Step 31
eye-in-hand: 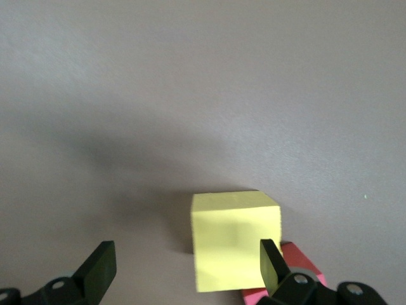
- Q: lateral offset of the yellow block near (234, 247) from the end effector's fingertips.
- 3.2 cm right
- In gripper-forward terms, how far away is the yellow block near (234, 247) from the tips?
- 0.6 cm
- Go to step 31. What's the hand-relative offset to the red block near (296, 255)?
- 8.8 cm right, then 3.1 cm down, then 3.7 cm forward
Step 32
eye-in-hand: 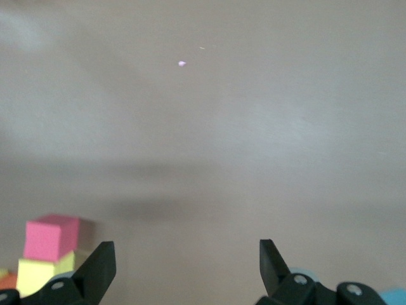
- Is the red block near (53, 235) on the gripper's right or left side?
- left
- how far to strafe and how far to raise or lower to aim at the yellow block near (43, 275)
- 25.2 cm left, then 16.7 cm down
